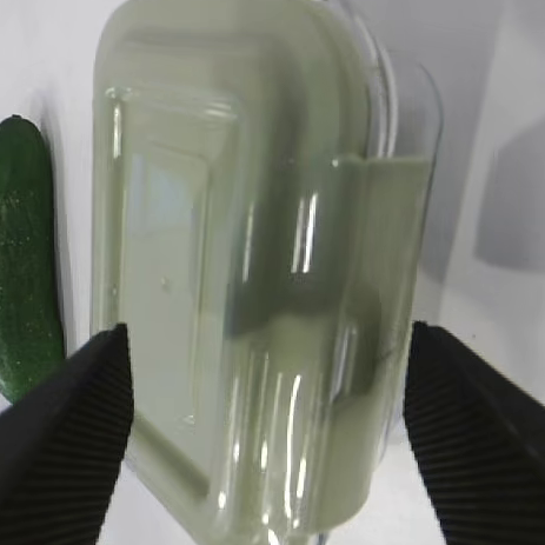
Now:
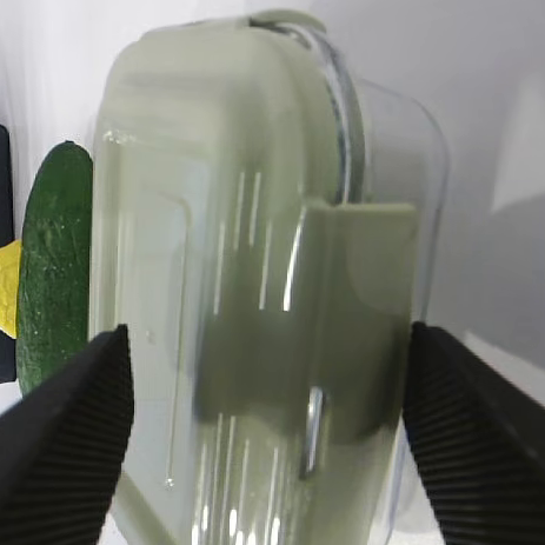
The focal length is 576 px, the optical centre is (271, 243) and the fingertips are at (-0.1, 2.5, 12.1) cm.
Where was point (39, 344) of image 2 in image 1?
[3, 319]
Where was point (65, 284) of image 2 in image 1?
[24, 257]
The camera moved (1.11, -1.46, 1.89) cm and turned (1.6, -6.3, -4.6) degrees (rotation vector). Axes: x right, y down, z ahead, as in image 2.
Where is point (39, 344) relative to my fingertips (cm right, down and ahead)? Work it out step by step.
In image 1: (3, 319)
Lens distortion: small
With the camera's turn undone = (3, 319) rotated by (-1.6, 6.3, 4.6) degrees = (70, 313)
Parallax in x = 70 − 39 = 31 px
Pixels from centre = 70 − 271 = -201 px
Depth = (focal length × move right − pixels from centre × move ahead) / parallax = (576 × 1.11 − (-201) × 1.89) / 31 = (639.36 − (-379.89)) / 31 = 1019.25 / 31 = 32.9 cm
Right of the camera ≈ -13.1 cm
Down from the camera ≈ 5.7 cm
Offset = (right, down, depth) − fingertips = (-13.1, 5.7, 32.9) − (-0.1, 2.5, 12.1) = (-13.0, 3.2, 20.8) cm
If I closed now, would that point be between the fingertips? no
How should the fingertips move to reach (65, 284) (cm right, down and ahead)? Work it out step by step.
In image 1: (24, 257)
Lens distortion: small
With the camera's turn undone = (24, 257) rotated by (-1.6, 6.3, 4.6) degrees = (95, 256)
Parallax in x = 95 − 65 = 30 px
Pixels from centre = 95 − 271 = -176 px
Depth = (focal length × move right − pixels from centre × move ahead) / parallax = (576 × 1.11 − (-176) × 1.89) / 30 = (639.36 − (-332.64)) / 30 = 972 / 30 = 32.4 cm
Right of the camera = (x − centre x) × depth / focal length = (65 − 271) × 32.4 / 576 = -11.6 cm
Down from the camera = (y − centre y) × depth / focal length = (284 − 243) × 32.4 / 576 = 2.3 cm
Offset = (right, down, depth) − fingertips = (-11.6, 2.3, 32.4) − (-0.1, 2.5, 12.1) = (-11.5, -0.2, 20.3) cm
If I closed now, would that point be between the fingertips? no
